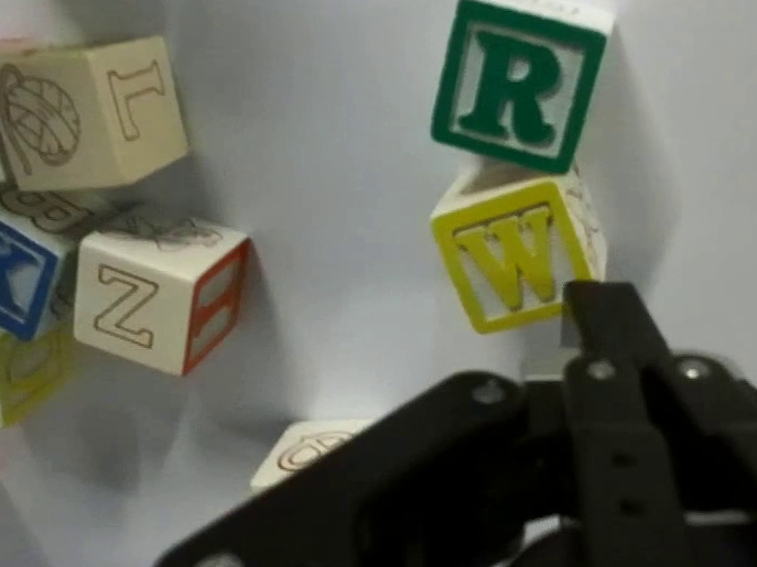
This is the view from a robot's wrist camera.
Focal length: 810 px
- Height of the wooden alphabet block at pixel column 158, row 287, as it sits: 34 mm
